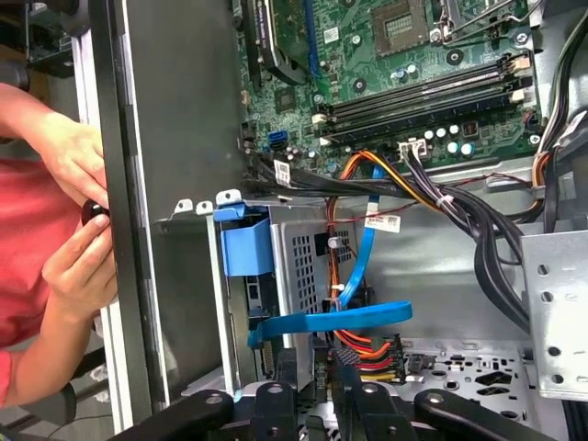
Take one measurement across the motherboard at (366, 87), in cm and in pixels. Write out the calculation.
Real span ≈ 25.2 cm
Edges: (241, 87), (535, 87)
Apparent span = 535 − 241 = 294 px
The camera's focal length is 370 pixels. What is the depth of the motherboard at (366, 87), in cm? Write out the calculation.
Distance from the camera = focal length × real span ÷ apparent span = 370 × 25.2 ÷ 294 = 31.7 cm
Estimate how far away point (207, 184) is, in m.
0.296
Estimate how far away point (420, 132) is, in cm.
28.3
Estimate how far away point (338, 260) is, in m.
0.272
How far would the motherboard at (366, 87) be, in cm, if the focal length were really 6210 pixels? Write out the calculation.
Distance from the camera = focal length × real span ÷ apparent span = 6210 × 25.2 ÷ 294 = 532.3 cm
